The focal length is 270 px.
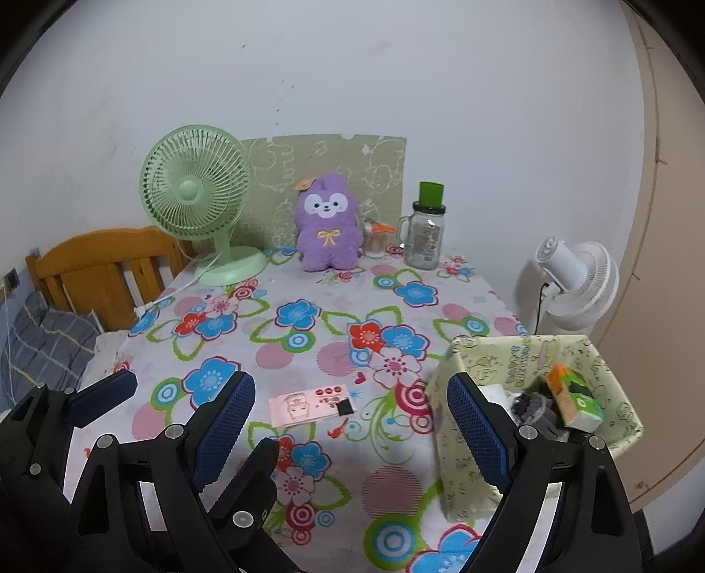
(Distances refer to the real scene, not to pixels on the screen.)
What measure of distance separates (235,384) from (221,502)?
0.048m

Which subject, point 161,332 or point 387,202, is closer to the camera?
point 161,332

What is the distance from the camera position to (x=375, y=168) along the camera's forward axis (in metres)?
0.587

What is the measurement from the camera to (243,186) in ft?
1.333

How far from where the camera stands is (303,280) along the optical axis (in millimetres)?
533

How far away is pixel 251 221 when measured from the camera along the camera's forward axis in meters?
0.632

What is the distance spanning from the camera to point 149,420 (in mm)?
242

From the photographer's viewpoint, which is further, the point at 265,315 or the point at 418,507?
the point at 265,315

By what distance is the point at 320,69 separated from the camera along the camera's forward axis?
44.0 centimetres

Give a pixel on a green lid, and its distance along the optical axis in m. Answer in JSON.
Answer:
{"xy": [431, 195], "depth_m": 0.497}

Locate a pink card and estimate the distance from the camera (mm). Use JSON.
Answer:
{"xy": [309, 403], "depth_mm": 282}

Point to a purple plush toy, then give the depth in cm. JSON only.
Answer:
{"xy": [328, 225], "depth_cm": 53.3}

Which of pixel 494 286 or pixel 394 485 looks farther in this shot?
pixel 494 286

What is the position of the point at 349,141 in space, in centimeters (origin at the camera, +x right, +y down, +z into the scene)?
(-0.3, -37.0, 54.7)

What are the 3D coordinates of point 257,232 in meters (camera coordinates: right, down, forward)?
(-0.238, -0.178, 0.649)

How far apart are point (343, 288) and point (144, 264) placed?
0.598 meters

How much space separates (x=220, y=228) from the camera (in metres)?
0.444

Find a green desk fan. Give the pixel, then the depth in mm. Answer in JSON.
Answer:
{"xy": [196, 194], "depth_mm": 369}

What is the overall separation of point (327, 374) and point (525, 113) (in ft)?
2.639

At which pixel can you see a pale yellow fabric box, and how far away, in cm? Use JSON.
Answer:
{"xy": [529, 350], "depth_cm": 24.0}

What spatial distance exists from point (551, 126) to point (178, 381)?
103.9 cm

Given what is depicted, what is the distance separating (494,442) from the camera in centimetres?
6.7

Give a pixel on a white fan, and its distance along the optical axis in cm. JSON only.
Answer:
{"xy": [577, 286], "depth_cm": 56.4}
